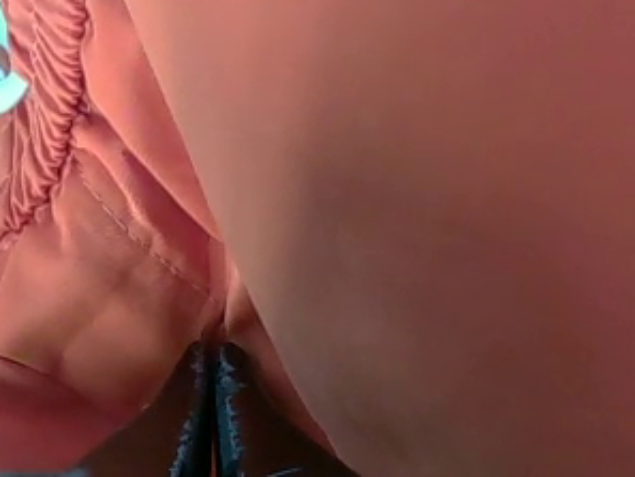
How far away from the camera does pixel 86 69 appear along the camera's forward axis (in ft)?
0.492

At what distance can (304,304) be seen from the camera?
132 millimetres

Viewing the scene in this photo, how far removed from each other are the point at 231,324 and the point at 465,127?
0.057m

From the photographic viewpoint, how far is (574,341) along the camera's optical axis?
11.2 cm

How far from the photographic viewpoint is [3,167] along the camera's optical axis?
16.7 cm

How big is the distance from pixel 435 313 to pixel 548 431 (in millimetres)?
22

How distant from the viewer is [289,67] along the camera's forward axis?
4.80 inches

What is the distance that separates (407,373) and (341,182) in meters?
0.030

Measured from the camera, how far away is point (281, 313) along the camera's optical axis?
0.443ft

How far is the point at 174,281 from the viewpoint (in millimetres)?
150

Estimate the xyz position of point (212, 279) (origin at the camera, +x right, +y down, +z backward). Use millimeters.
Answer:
(-20, 7, -149)

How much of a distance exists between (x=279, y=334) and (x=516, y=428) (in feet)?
0.131

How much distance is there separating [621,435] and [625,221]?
0.028 m

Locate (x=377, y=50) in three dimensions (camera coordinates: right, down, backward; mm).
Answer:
(8, -26, -114)

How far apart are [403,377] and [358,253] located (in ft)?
0.066

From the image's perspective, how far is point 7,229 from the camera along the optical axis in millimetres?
159

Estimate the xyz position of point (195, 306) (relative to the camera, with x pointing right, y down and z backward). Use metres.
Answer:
(-0.023, 0.012, -0.149)

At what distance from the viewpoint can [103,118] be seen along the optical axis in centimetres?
15.1
